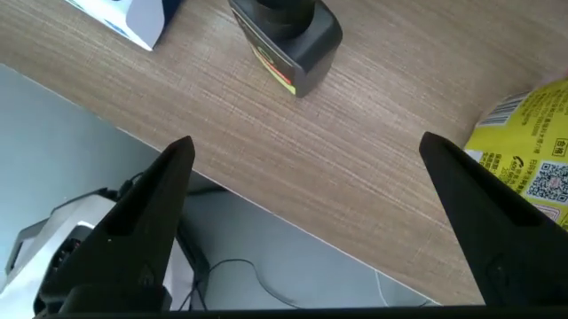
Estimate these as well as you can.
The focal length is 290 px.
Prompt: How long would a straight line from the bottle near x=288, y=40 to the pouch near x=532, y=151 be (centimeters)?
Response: 16.9 cm

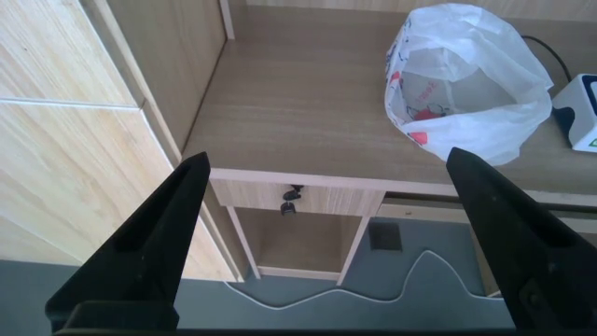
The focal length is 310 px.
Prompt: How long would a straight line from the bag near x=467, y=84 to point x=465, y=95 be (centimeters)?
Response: 3.2 cm

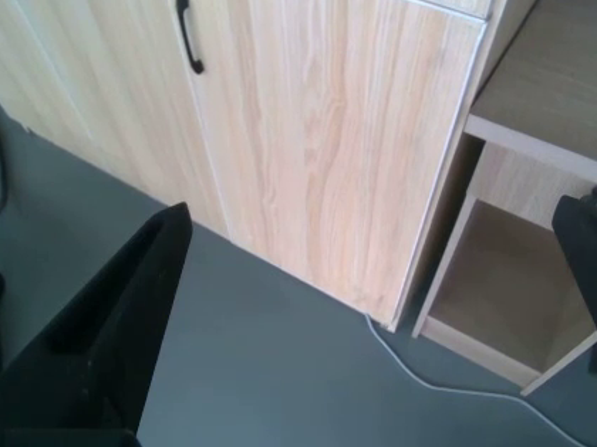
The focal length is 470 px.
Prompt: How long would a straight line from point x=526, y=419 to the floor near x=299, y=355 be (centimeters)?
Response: 52.6 cm

